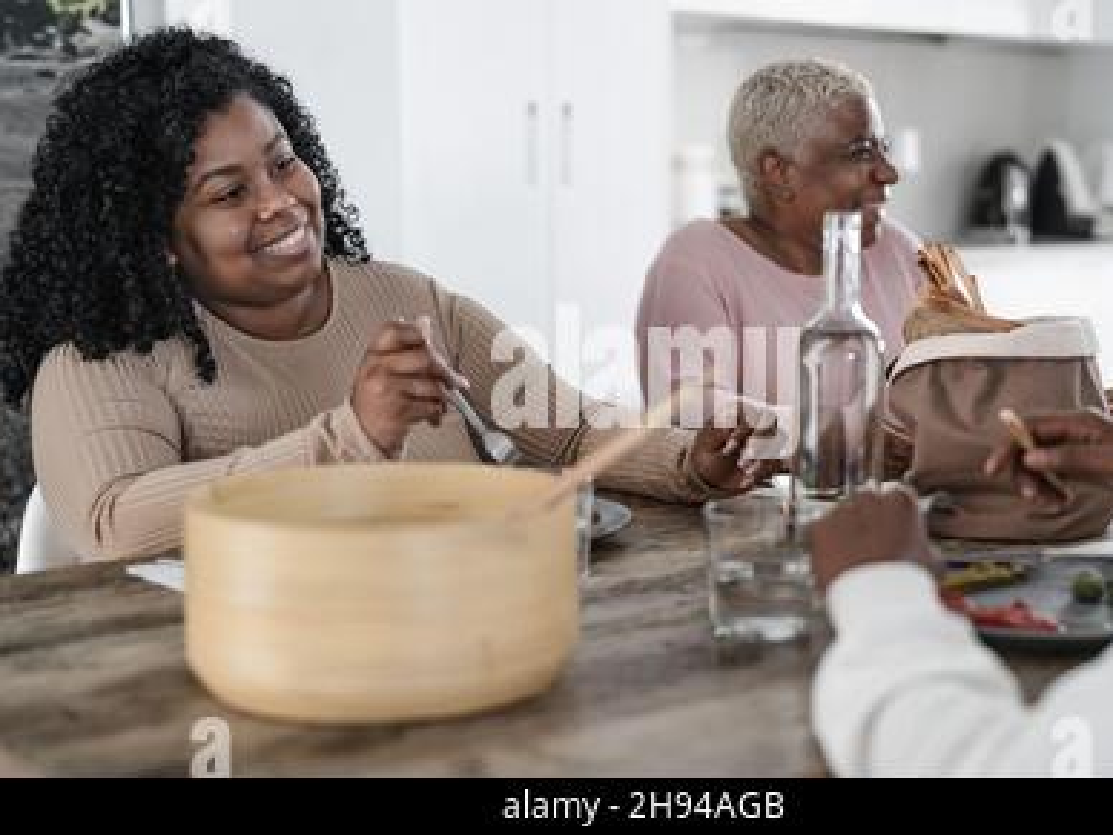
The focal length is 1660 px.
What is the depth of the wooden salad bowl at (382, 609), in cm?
99.2
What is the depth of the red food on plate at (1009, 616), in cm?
118.5
